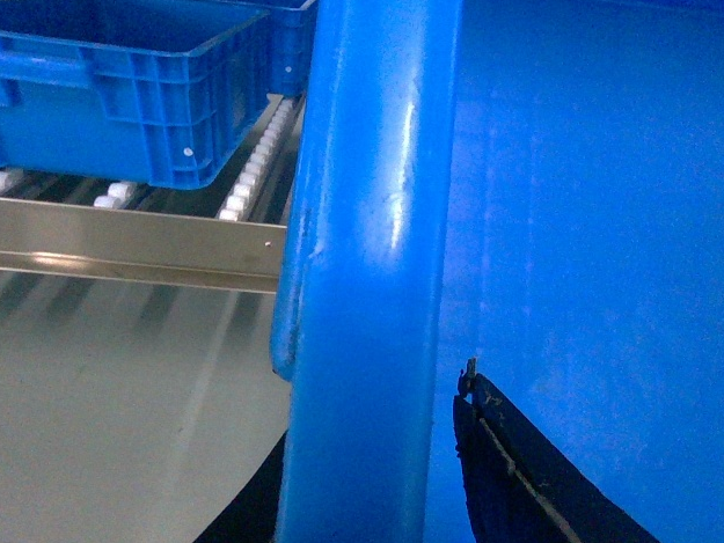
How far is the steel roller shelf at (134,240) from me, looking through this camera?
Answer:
roughly 57.4 cm
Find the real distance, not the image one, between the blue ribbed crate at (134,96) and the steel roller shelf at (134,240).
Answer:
roughly 16.8 cm
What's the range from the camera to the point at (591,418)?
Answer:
roughly 20.0 cm
